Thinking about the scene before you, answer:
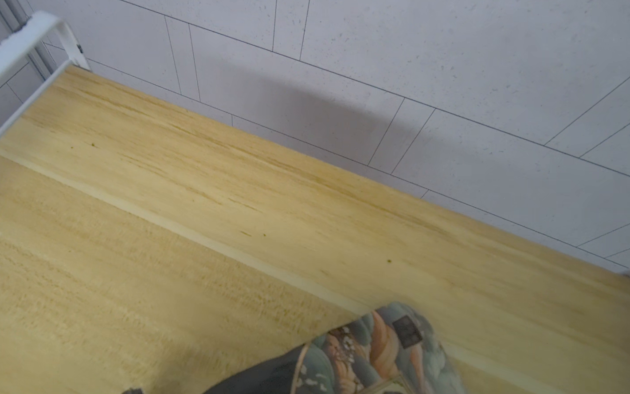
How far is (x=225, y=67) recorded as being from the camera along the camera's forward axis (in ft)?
1.419

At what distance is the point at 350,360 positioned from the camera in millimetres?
99

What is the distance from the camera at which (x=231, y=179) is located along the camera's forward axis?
0.132 metres

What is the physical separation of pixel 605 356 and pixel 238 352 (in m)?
0.135

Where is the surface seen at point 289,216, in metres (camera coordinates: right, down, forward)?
(-0.012, 0.008, 0.128)

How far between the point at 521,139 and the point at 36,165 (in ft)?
1.482

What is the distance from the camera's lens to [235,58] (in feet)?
1.368

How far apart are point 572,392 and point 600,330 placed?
0.028 metres

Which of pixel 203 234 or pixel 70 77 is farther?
pixel 70 77

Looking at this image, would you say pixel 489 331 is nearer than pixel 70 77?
Yes

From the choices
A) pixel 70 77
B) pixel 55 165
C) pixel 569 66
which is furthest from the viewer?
pixel 569 66

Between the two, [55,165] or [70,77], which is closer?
[55,165]

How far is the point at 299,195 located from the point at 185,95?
45.0 centimetres

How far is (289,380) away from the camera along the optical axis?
3.59 inches

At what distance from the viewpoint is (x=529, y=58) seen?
0.334 metres

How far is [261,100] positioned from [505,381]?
42.4 cm

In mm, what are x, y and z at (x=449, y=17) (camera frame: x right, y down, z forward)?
(119, -151, 324)

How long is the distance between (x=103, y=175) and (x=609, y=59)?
15.87 inches

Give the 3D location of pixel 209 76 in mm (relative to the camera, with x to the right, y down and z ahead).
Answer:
(-163, -168, 452)

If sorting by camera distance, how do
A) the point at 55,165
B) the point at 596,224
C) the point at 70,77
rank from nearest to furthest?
the point at 55,165
the point at 70,77
the point at 596,224

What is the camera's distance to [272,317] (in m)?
0.106

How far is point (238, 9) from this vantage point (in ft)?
1.203

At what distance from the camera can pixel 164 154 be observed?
0.131 metres
